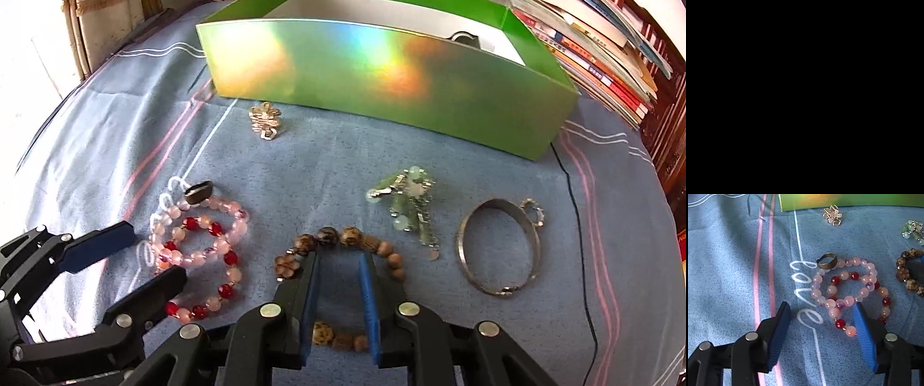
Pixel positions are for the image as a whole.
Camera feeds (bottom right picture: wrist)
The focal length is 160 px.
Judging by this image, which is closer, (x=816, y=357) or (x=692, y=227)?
(x=816, y=357)

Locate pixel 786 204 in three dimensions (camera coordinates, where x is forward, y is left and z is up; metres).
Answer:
(0.187, 0.026, 0.107)

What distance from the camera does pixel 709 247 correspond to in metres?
0.178

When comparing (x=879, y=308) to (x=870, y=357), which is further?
(x=879, y=308)

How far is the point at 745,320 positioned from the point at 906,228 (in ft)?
0.685

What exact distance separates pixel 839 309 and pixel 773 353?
6.7 centimetres

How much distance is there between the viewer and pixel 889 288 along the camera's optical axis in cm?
13.6

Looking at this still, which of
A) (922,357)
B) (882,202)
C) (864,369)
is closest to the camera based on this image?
(922,357)

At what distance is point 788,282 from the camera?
0.147 metres

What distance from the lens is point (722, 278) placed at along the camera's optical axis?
0.502 ft

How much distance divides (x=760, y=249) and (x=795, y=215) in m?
0.067

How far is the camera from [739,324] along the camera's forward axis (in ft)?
0.421

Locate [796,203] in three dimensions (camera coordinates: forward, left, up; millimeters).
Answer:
(187, 14, 109)

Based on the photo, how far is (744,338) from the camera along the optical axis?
0.081 metres

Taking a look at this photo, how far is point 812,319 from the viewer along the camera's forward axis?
129 mm

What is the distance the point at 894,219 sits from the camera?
7.14 inches

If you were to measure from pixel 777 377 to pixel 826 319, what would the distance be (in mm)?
59

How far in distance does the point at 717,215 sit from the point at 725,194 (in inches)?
3.04

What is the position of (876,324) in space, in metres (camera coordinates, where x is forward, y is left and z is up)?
(0.090, -0.041, -0.022)

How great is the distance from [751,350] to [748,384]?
0.88 inches

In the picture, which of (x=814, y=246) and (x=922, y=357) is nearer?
(x=922, y=357)

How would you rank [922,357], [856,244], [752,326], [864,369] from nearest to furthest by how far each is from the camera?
[922,357] → [864,369] → [752,326] → [856,244]

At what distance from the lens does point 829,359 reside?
0.112 m
